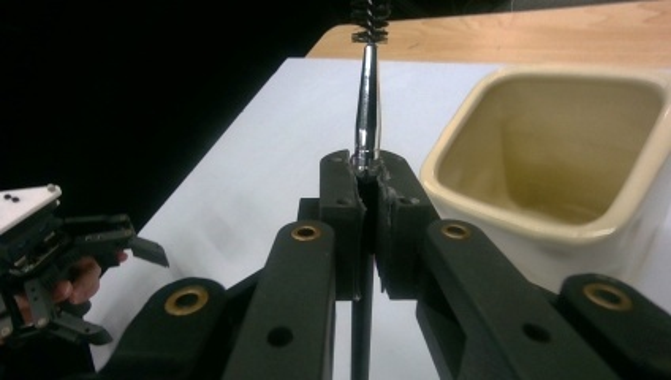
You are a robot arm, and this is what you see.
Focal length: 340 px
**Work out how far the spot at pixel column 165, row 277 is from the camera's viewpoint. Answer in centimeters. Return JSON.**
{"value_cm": 41.6}

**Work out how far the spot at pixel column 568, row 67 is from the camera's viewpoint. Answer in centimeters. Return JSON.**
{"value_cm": 14.8}

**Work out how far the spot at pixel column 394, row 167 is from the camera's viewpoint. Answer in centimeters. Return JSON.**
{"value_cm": 10.8}

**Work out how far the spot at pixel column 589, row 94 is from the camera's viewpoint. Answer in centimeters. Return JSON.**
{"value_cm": 14.8}

